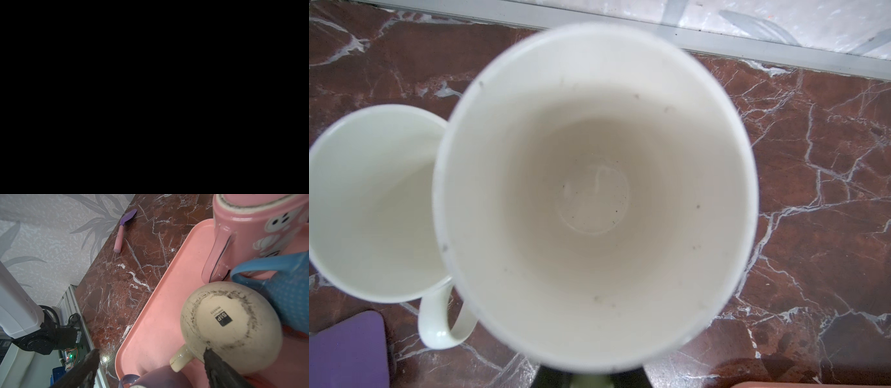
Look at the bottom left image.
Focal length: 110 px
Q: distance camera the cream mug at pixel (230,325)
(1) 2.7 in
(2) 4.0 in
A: 2
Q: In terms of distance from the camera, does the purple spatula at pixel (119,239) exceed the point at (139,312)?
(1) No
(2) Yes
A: 2
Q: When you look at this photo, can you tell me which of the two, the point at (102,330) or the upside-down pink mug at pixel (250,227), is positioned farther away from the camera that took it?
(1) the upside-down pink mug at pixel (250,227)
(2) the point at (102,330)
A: 2
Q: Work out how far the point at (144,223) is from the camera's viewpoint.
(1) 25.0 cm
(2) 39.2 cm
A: 2
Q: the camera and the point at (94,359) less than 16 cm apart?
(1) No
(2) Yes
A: 2
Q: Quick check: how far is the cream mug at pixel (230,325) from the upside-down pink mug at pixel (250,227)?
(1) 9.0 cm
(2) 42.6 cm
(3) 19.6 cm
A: 1
